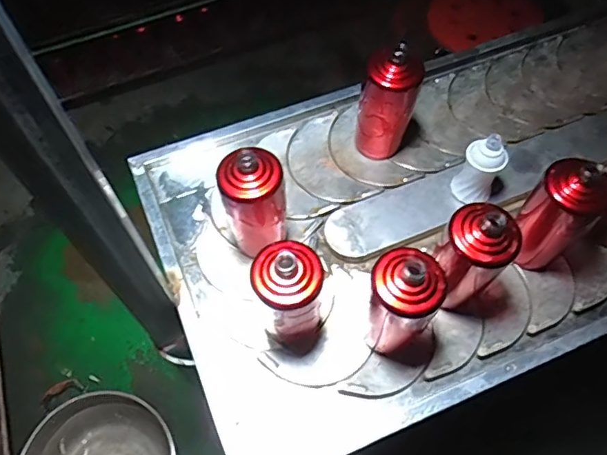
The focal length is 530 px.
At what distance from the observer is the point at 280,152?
2.968ft

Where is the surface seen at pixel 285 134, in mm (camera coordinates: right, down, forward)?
(-32, -160, 914)

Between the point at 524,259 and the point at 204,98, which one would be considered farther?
the point at 204,98

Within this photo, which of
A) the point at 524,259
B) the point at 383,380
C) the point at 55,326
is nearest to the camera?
the point at 383,380

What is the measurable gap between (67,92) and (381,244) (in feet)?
4.816

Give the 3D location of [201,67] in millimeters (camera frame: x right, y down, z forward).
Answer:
(-394, -617, 2052)

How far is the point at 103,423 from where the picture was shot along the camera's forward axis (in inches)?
47.81

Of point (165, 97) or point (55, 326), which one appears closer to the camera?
point (55, 326)

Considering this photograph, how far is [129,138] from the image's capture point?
199.8cm

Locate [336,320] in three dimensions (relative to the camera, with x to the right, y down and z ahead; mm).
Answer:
(49, 138, 783)

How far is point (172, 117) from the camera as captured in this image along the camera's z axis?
6.799ft

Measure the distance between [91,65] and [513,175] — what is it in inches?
60.38

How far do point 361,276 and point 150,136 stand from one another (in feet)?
4.879

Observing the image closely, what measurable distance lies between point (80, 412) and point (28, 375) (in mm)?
547

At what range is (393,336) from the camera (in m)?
0.714

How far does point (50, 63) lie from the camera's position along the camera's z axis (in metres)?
1.778

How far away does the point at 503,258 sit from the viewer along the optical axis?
609mm

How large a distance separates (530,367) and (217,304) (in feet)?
1.419

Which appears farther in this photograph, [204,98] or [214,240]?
[204,98]

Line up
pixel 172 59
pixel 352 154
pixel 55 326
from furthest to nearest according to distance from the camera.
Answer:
pixel 172 59 → pixel 55 326 → pixel 352 154

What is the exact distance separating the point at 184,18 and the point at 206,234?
137.0 centimetres

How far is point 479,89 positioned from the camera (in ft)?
3.167

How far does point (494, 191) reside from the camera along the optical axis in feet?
2.819
